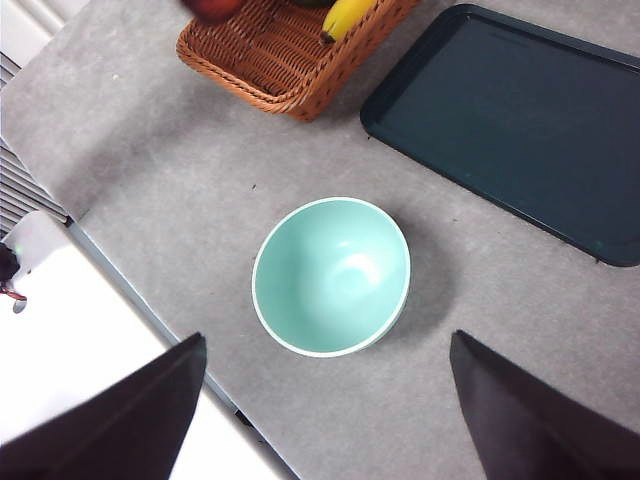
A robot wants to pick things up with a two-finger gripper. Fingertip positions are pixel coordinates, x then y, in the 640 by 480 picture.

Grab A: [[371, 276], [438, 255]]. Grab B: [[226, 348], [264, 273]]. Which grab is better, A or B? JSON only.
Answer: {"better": "A", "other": "finger_hits_object"}

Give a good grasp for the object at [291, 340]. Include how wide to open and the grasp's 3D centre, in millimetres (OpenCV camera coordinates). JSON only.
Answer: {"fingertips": [[276, 368], [309, 290]], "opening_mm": 66, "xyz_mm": [-28, 72, 360]}

